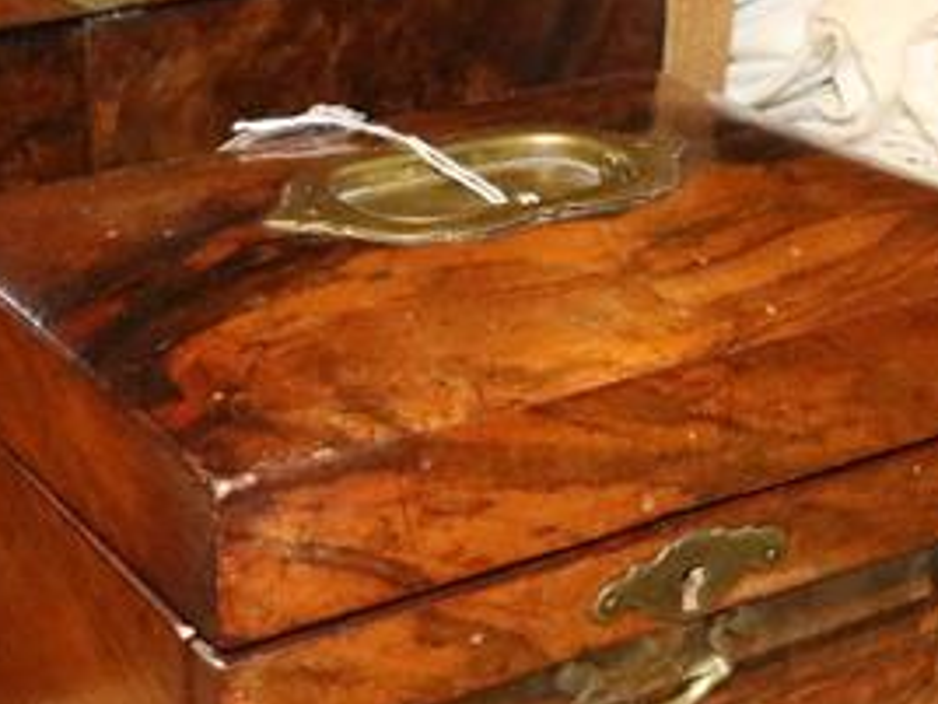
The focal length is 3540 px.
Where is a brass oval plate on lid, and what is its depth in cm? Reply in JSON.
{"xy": [467, 215], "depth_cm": 74.6}
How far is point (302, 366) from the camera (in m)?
0.691
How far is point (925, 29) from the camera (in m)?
0.978
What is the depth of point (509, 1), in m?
0.878
